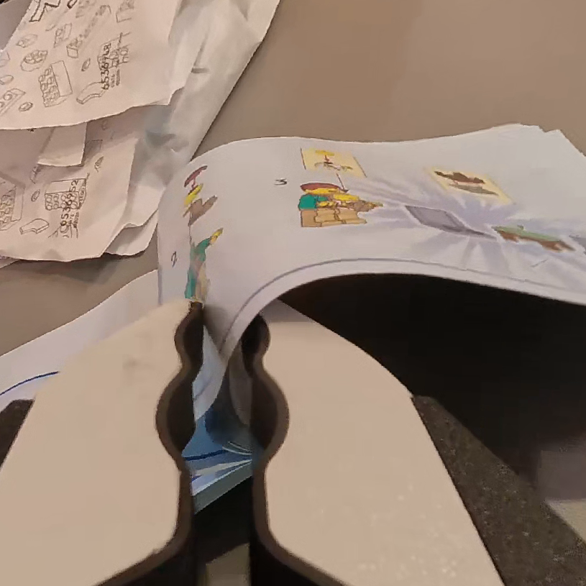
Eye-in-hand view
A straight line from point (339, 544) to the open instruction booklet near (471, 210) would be 13.1 centimeters long.
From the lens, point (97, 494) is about 7.3 centimeters away.
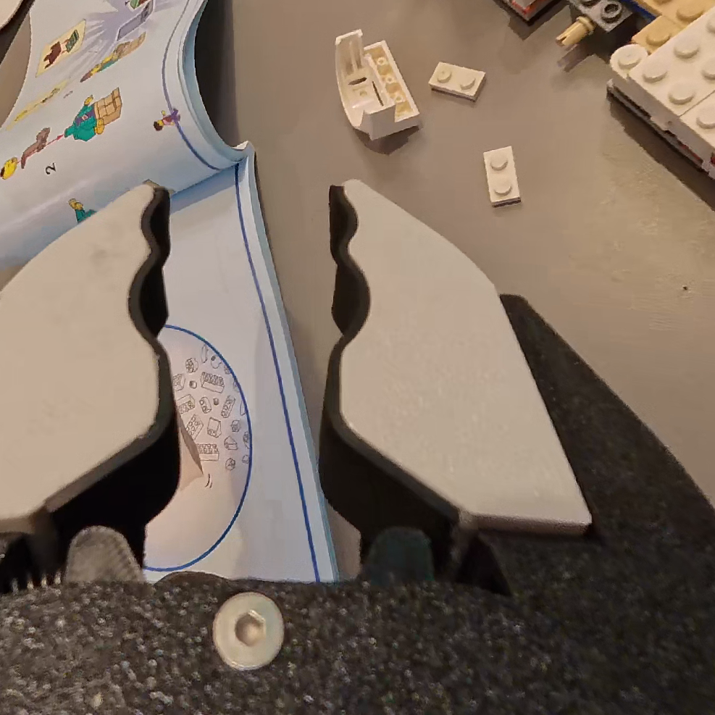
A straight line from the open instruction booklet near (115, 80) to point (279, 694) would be 20.5 centimeters long.
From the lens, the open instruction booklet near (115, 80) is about 18.8 centimeters away.
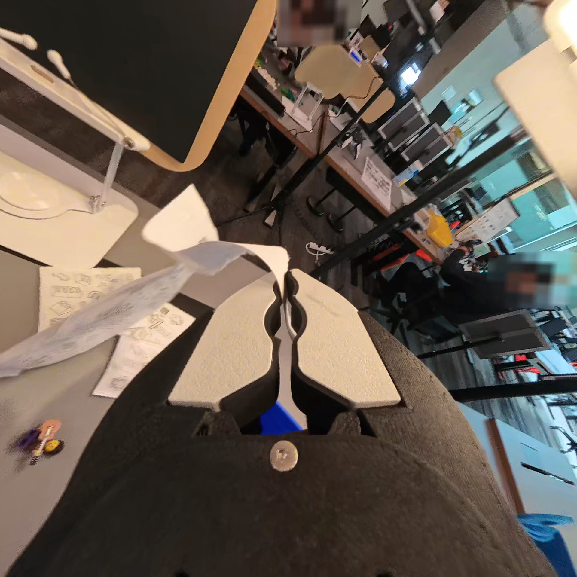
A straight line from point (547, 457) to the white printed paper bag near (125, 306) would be 229.6 centimeters long.
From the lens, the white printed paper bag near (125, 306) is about 24.2 centimeters away.
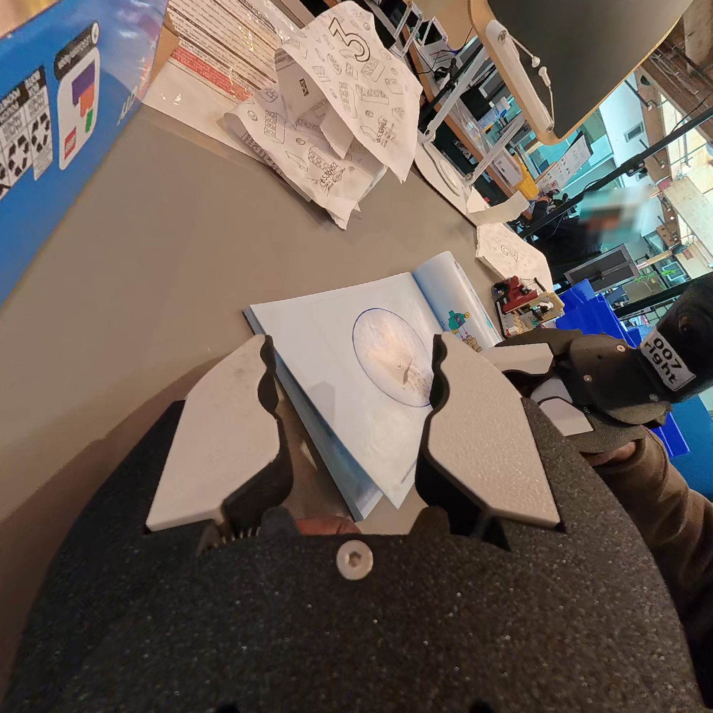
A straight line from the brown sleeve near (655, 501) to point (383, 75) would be 47.0 centimeters long.
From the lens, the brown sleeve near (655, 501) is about 28.6 centimeters away.
